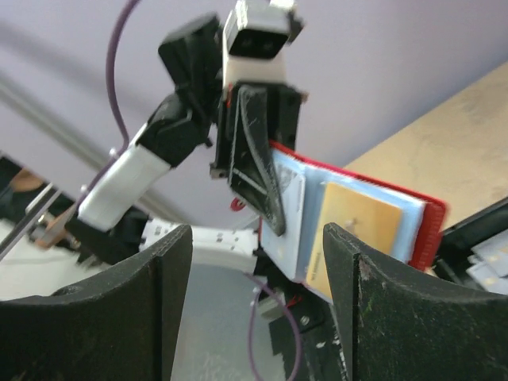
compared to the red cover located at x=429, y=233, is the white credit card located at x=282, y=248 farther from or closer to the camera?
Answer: farther
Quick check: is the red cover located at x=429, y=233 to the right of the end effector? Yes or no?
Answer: yes
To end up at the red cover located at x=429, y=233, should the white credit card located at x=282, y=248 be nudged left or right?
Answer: right
